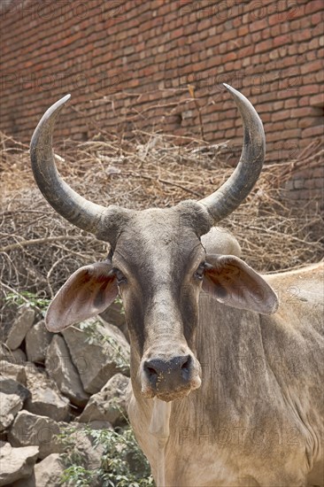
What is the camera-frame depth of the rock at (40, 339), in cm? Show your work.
Edges: (43, 320), (30, 361)
True size across the line of sight ≈ 33.2 cm
Size in pixels = √((43 - 30)² + (361 - 320)²) = 43 px
Focal length ≈ 780 px
Depth = focal length · true size / size in pixels = 780 · 33.2 / 43 = 602.2 cm
